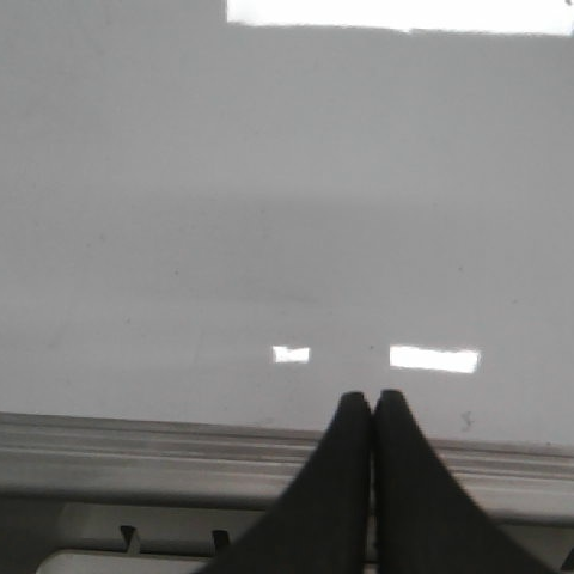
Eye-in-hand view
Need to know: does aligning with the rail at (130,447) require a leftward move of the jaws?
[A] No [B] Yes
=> [B] Yes
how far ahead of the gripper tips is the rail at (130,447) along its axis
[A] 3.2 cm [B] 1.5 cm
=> [A] 3.2 cm
